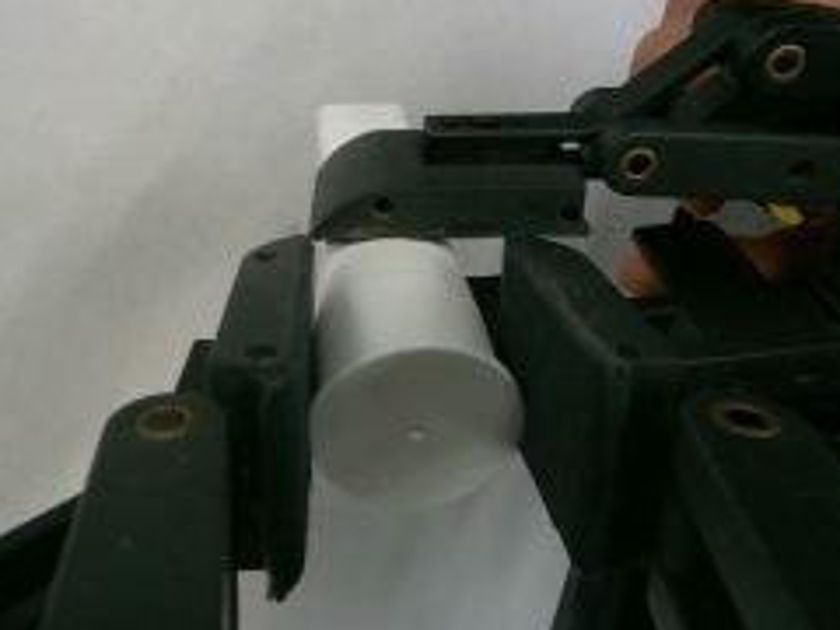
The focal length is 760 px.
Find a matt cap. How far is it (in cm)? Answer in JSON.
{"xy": [414, 411], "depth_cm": 8.4}
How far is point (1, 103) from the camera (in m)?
0.19
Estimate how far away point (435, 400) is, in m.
0.08
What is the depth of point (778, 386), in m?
0.12
